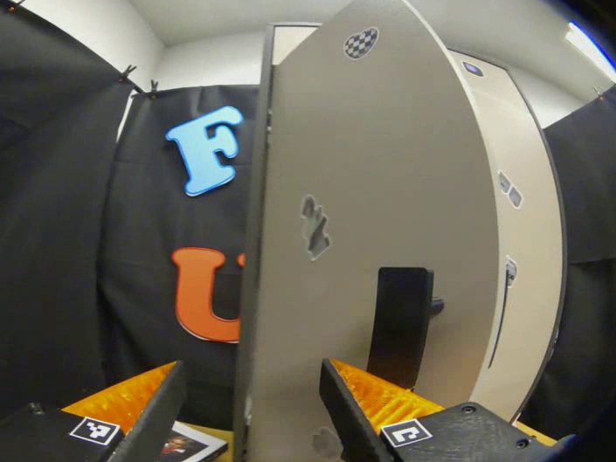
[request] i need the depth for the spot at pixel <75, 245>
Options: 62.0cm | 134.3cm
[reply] 62.0cm
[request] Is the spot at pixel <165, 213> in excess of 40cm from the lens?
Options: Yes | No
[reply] Yes
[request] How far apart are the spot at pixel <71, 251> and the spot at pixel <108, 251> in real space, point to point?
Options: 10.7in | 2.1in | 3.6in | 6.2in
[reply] 6.2in
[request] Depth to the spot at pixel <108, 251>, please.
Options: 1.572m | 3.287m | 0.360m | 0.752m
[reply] 0.752m
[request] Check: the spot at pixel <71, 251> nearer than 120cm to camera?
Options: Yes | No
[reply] Yes
